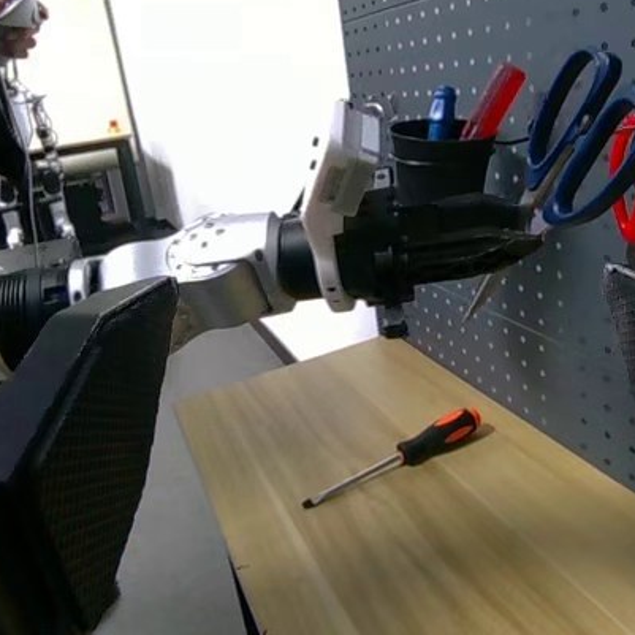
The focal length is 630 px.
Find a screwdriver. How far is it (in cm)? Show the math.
Pixel: (455, 428)
Endpoints: (312, 507), (478, 415)
Size in the image = sqrt((478 - 312)^2 + (507 - 415)^2) = 190 px
Physical size: about 17.3 cm
Depth = focal length * physical size / size in the image = 630 * 17.3 / 190 = 57.4 cm
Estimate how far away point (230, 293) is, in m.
0.338
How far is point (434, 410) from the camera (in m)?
0.631
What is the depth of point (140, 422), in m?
0.083
